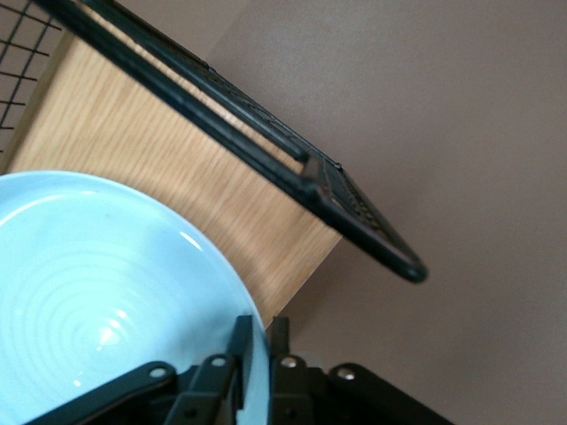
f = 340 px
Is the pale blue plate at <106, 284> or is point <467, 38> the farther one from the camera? point <467, 38>
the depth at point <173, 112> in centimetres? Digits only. 14.9
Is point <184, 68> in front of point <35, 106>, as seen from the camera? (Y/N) Y.
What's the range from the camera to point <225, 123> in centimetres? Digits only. 6.9
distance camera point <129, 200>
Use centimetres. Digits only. 15.7
